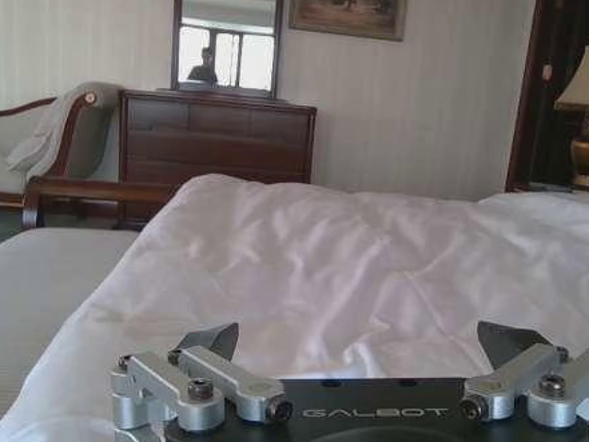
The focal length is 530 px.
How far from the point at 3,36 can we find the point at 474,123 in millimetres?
3212

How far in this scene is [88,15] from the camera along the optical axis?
3413 millimetres

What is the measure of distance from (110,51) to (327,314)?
3.251m

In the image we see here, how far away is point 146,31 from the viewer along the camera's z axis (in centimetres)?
346.3

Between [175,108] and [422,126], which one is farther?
[422,126]

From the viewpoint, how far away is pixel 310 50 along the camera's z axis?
358.6cm

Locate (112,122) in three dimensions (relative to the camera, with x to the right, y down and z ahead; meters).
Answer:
(-1.143, -0.627, 3.403)

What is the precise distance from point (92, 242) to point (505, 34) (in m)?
3.298

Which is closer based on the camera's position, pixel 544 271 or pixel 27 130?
pixel 544 271

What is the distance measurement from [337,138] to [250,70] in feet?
2.489

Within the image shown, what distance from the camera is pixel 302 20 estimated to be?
3.531 meters

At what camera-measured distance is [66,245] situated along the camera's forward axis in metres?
1.518

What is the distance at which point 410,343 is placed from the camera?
64.6 cm

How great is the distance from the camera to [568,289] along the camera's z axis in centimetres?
90.6

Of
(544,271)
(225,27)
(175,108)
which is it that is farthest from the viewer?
(225,27)

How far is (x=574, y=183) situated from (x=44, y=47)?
3284 millimetres

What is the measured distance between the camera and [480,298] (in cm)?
83.0

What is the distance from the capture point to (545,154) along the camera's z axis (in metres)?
3.694

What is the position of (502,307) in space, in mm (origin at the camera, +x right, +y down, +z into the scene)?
(324, 135, 799)

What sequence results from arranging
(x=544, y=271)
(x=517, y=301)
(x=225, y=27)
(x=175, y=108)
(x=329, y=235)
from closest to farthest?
(x=517, y=301) < (x=544, y=271) < (x=329, y=235) < (x=175, y=108) < (x=225, y=27)

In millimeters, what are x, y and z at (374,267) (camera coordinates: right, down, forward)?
(141, 82, 919)

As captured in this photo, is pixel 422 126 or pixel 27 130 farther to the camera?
pixel 422 126

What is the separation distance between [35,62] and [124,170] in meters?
1.002
